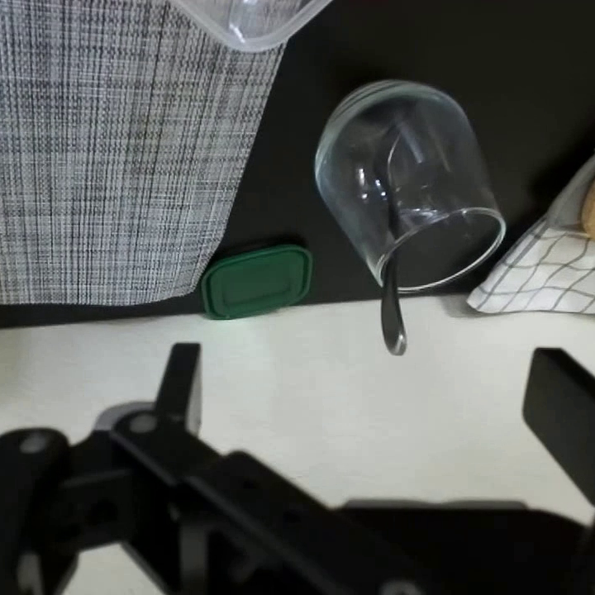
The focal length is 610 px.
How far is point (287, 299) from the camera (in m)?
0.508
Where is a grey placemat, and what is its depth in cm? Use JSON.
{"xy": [105, 104], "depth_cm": 30.9}
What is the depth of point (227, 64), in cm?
30.6
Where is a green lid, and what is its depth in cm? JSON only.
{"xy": [255, 282], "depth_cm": 47.7}
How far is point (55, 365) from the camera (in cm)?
45.4
